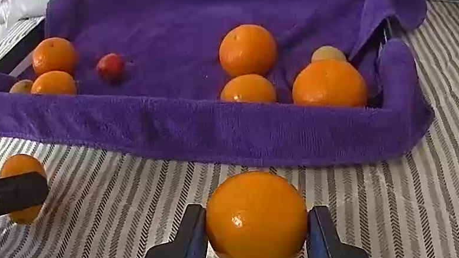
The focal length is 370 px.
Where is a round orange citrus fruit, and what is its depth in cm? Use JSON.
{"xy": [256, 222], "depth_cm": 10.6}
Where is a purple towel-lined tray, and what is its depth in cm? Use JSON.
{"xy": [191, 129], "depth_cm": 19.8}
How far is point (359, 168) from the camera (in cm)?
19.6
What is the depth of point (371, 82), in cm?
22.8
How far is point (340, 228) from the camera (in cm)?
17.0
